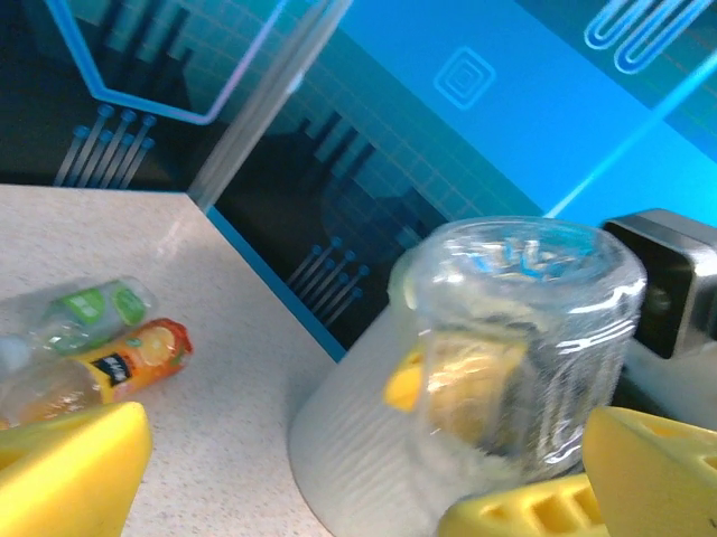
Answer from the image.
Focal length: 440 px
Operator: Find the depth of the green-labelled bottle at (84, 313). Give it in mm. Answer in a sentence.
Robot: The z-distance from the camera to the green-labelled bottle at (84, 313) is 416mm.
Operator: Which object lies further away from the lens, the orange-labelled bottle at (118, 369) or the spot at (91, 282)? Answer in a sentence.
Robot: Between the orange-labelled bottle at (118, 369) and the spot at (91, 282), the greater distance from the camera belongs to the spot at (91, 282).
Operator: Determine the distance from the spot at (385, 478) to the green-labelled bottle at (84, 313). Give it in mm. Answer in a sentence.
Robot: distance from the spot at (385, 478) to the green-labelled bottle at (84, 313) is roughly 338mm
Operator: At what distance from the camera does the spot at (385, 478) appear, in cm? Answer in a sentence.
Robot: In this image, the depth of the spot at (385, 478) is roughly 44.0cm.
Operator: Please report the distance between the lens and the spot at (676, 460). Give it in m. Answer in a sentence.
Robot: The spot at (676, 460) lies at roughly 0.067m from the camera.
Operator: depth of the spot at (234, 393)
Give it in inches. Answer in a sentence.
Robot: The spot at (234, 393) has a depth from the camera of 21.5in.
